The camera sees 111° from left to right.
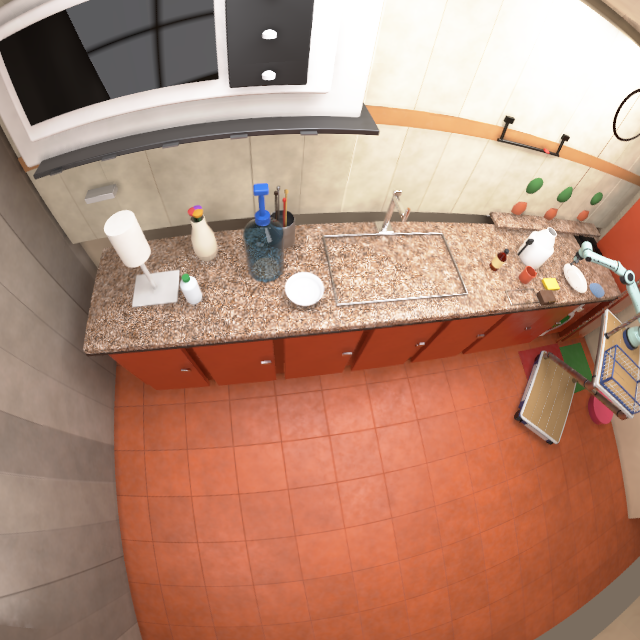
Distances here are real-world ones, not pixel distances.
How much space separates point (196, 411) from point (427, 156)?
7.361ft

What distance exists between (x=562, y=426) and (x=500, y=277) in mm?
1588

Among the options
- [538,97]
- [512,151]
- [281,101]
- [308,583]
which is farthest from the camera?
[308,583]

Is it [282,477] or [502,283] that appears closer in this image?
[502,283]

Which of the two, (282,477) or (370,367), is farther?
(370,367)

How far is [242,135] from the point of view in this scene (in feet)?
3.336

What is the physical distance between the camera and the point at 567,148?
1.516 meters

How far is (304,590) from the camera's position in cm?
170.8

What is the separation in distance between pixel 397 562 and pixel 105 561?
6.499 feet

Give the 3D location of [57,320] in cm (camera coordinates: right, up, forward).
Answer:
(-155.0, -0.3, 152.1)

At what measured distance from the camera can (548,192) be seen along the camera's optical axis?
6.273 feet

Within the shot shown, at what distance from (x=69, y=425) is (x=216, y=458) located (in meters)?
1.022

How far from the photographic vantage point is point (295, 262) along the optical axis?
1.745 meters

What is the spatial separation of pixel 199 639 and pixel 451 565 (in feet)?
6.263

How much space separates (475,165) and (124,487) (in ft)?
10.436

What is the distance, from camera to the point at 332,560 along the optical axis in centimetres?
182.8

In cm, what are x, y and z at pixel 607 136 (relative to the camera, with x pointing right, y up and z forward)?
(195.2, 124.6, 138.2)

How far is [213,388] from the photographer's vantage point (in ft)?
7.560

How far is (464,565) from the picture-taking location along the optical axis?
1827 millimetres

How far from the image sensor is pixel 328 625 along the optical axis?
62.45 inches

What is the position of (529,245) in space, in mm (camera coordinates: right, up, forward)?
(1382, 492, 1839)

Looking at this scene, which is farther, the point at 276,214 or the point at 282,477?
the point at 282,477

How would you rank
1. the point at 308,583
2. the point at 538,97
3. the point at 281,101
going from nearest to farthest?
the point at 281,101 → the point at 538,97 → the point at 308,583
